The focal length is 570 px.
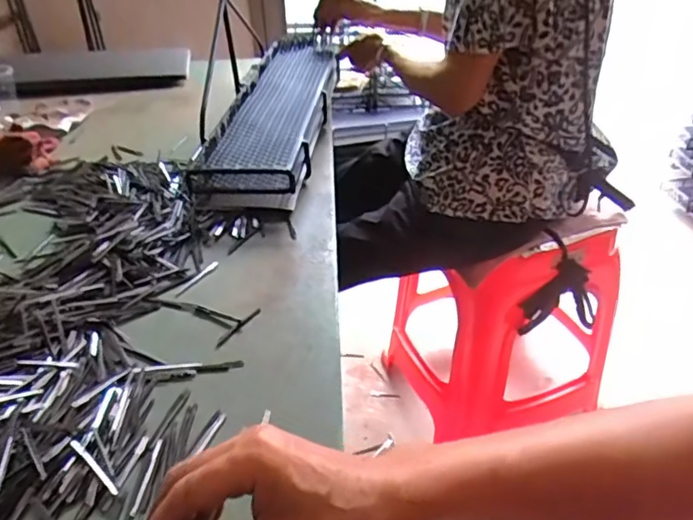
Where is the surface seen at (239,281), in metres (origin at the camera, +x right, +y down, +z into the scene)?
(-0.127, 0.025, 0.678)

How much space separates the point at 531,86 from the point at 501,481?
0.632 metres

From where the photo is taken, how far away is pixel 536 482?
1.008ft

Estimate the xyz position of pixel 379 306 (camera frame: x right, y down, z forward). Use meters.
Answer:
(0.088, 0.123, 1.520)

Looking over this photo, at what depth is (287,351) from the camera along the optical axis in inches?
23.28

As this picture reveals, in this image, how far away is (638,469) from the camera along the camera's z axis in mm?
318

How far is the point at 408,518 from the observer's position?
289mm

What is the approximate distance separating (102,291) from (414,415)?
0.839 meters

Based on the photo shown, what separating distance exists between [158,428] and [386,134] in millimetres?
1857

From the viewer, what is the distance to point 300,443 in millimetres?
292

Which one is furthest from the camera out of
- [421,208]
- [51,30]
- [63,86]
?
[51,30]

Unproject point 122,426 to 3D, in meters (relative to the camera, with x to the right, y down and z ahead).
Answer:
(-0.195, 0.145, 0.495)

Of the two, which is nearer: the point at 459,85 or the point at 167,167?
the point at 459,85

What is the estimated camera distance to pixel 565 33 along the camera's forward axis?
30.84 inches

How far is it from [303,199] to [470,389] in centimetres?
51.1

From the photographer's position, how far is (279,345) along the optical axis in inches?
23.52

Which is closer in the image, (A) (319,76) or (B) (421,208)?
(B) (421,208)

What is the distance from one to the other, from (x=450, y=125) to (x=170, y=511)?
75.2 cm

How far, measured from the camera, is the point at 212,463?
0.278 m

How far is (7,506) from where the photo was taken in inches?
16.97

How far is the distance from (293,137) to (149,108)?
0.472 metres

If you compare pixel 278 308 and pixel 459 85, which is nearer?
pixel 278 308

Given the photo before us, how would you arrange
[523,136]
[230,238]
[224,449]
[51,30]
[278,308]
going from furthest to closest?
[51,30] > [523,136] > [230,238] > [278,308] > [224,449]
